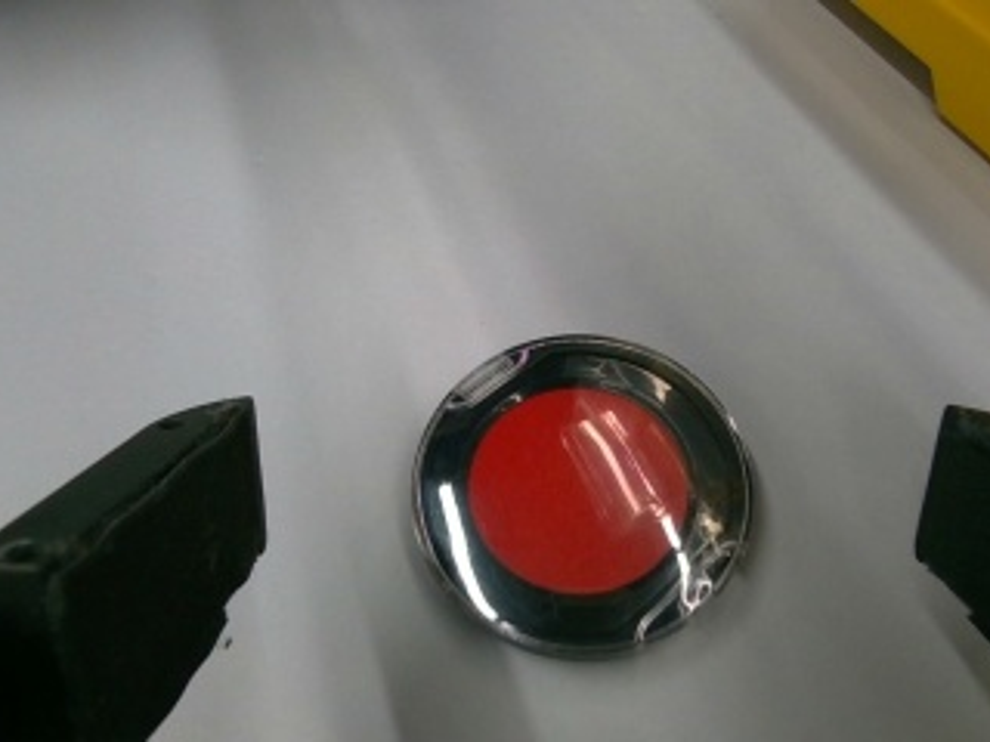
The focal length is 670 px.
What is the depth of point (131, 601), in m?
0.063
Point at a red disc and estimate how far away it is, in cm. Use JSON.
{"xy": [580, 471], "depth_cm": 12.5}
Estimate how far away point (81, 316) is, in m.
0.157
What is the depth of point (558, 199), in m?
0.169
